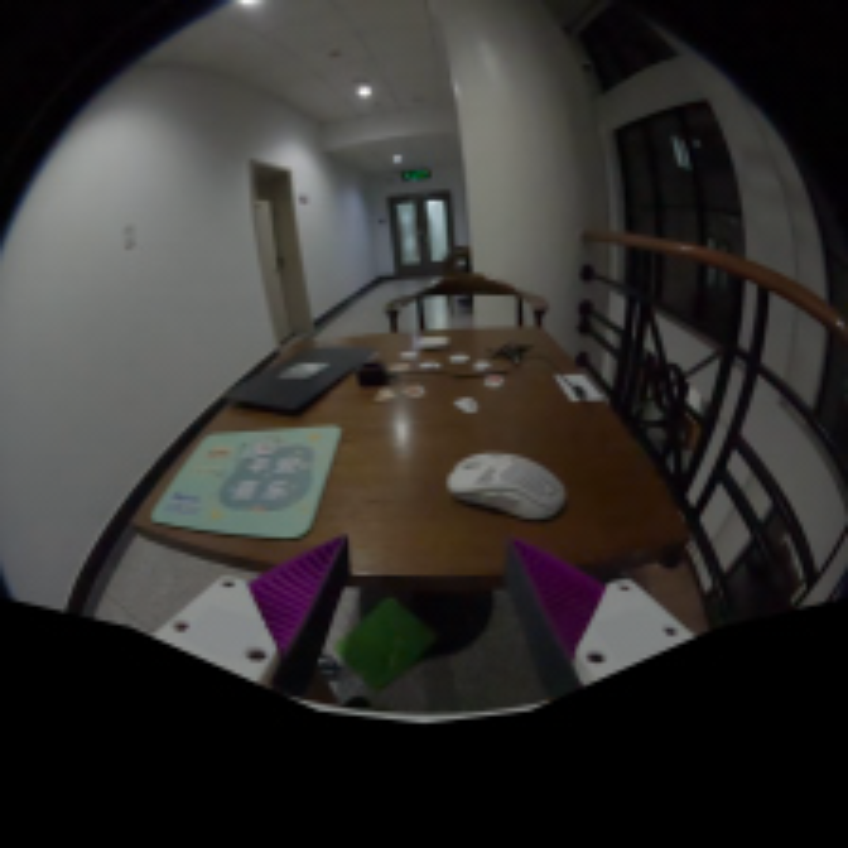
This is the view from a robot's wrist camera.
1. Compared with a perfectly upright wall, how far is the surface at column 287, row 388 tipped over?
89°.
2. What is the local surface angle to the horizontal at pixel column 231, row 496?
0°.
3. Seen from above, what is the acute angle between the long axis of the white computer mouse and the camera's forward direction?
61°.
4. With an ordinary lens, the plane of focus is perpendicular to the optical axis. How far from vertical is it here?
32°.
